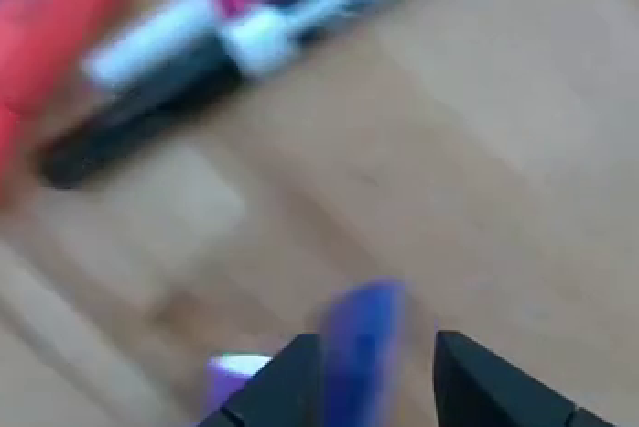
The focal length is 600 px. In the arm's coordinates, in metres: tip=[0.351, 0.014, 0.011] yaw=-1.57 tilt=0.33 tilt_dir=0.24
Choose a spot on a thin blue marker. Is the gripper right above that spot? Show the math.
Thin blue marker: at (357, 404)
Going straight down, the gripper lands at: (384, 336)
Error right in the image ≈ -0.005 m
Error up in the image ≈ -0.014 m
Image right, in the arm's axes = (cos(yaw), sin(yaw)) = (cos(-1.57), sin(-1.57)) = (0.001, -1.000)
Image up, in the arm's axes = (-sin(yaw), cos(yaw)) = (1.000, 0.001)
Move = error right × image right + error up × image up = -0.005 × (0.001, -1.000) + (-0.014) × (1.000, 0.001) = (-0.014, 0.005) m
Goal = tip + move = (0.351, 0.014) + (-0.014, 0.005) = (0.337, 0.019) m
Length of the move = √((-0.014)² + 0.005²) = 0.015 m
Lined up (within 0.02 m)? 0.015 < 0.02, so yes
